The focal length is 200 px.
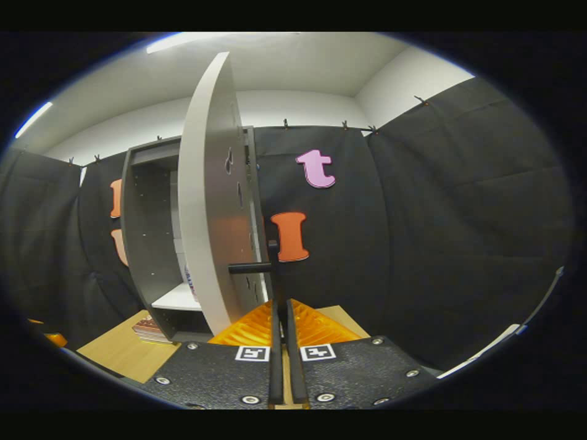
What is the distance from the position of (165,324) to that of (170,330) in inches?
2.08

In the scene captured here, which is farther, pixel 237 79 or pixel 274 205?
pixel 237 79

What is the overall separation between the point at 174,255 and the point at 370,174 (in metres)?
1.26

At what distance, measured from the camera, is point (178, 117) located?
5.107ft

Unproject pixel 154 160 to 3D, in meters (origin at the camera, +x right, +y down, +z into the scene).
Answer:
(-0.462, -0.236, 0.507)

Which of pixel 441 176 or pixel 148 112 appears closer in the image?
pixel 441 176

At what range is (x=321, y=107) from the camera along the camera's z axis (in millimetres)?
1874

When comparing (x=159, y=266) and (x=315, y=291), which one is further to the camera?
(x=315, y=291)

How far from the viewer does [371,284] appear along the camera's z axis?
3.685ft

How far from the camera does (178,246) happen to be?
79.3 cm

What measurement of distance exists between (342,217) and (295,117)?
1370 millimetres

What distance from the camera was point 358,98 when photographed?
6.480 ft

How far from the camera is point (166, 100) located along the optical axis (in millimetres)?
1550

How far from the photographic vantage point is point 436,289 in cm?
82.6

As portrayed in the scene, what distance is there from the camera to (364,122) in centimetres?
198.0

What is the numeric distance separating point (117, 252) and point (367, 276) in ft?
5.47

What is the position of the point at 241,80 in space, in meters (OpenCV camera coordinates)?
(-0.524, -1.751, 1.570)

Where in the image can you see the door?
[211,202]
